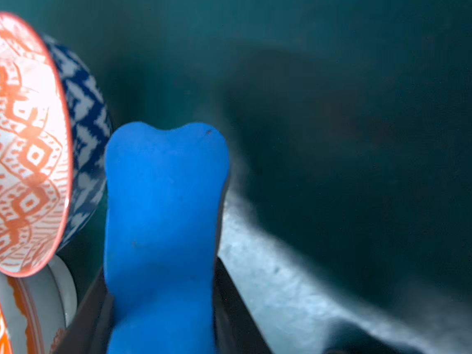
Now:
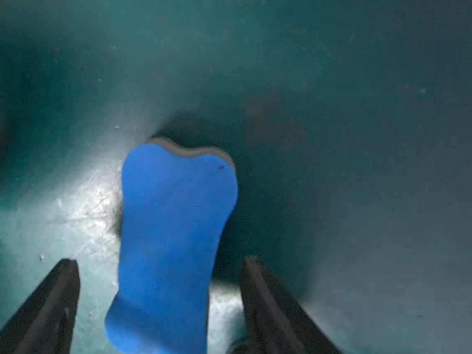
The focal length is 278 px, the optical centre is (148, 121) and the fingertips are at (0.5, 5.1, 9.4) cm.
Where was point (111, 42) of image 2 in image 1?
[195, 59]
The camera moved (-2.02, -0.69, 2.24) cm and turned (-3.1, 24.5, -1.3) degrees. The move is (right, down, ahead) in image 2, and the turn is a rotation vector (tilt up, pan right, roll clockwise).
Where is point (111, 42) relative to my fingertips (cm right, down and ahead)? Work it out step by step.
Same point in image 1: (195, 59)
Lens distortion: small
Without the rotation = (195, 59) rotated by (3.1, -24.5, 1.3) degrees = (75, 41)
Disparity in x = 75 - 111 = -36 px
Pixels from centre = 75 - 148 = -73 px
Depth = (focal length * move right - pixels from centre * move ahead) / disparity = (278 * (-2.02) - (-73) * 2.24) / (-36) = (-561.56 - (-163.52)) / (-36) = -398.04 / (-36) = 11.1 cm
Right of the camera ~ -1.5 cm
Down from the camera ~ -2.9 cm
Offset = (right, down, depth) - fingertips = (-1.5, -2.9, 11.1) - (0.5, 5.1, 9.4) = (-2.0, -8.0, 1.7) cm
If I closed now, would that point be between the fingertips? no
